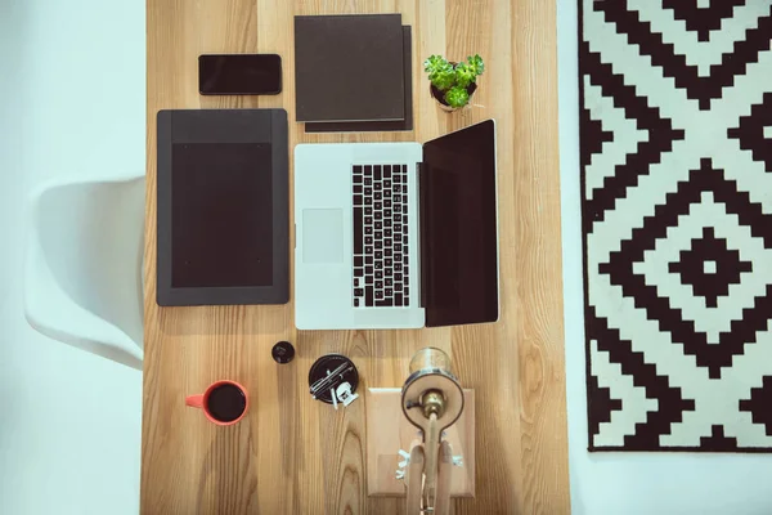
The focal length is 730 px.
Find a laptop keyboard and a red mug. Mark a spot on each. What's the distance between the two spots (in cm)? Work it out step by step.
Laptop keyboard: at (381, 236), depth ≈ 139.3 cm
Red mug: at (221, 402), depth ≈ 135.7 cm
Difference across the image ≈ 42.8 cm
Depth difference = 139.3 - 135.7 = 3.6 cm
Straight-line distance = √(difference across the image² + depth difference²) = √(42.8² + 3.6²) = 43.0 cm
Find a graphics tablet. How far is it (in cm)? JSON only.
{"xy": [221, 207], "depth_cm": 140.5}
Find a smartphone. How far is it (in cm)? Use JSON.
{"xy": [239, 74], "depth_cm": 142.9}
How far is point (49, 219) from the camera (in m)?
1.384
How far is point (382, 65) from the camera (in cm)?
140.5
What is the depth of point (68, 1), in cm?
194.5
